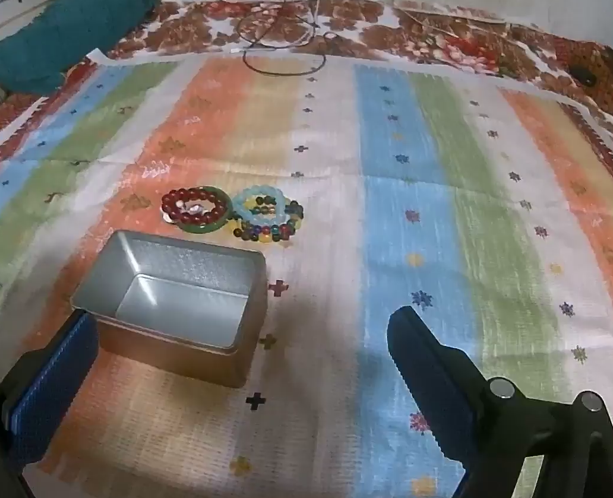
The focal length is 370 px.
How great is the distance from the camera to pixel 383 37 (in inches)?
31.48

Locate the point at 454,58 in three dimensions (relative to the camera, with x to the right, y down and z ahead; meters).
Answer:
(0.388, -0.456, 0.771)

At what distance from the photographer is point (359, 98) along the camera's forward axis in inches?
23.82

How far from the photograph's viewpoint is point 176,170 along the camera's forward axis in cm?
45.6

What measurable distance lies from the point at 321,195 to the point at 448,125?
30.0 cm

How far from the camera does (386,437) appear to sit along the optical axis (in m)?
0.254

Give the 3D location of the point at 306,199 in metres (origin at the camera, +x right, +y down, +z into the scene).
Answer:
(0.000, -0.058, 0.430)

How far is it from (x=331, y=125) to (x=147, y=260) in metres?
0.351

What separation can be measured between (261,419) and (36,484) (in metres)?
0.196

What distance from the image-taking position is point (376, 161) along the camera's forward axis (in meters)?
0.483

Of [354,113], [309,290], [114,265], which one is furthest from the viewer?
[354,113]

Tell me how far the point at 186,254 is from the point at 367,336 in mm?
174

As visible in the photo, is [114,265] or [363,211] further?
[363,211]

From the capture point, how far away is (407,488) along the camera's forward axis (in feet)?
0.734

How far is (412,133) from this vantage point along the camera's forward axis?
537 millimetres

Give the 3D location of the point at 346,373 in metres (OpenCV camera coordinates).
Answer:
(0.035, 0.103, 0.290)

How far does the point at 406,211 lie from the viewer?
1.386 feet

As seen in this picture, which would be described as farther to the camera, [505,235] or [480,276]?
[505,235]

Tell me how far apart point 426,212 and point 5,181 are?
2.057ft

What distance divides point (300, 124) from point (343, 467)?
46.4cm

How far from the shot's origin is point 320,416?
0.867 ft

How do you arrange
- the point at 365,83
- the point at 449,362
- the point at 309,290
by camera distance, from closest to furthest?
the point at 449,362
the point at 309,290
the point at 365,83

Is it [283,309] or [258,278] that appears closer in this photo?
[258,278]
